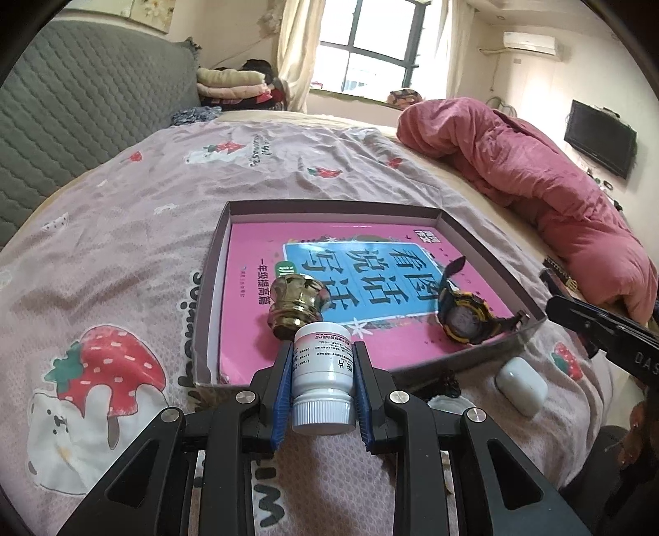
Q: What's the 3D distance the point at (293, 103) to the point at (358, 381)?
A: 264.7 cm
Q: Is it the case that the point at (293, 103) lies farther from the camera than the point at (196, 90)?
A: yes
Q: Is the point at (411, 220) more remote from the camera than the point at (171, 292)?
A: yes
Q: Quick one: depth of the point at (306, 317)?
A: 15.7 cm
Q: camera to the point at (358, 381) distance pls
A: 9.1 cm
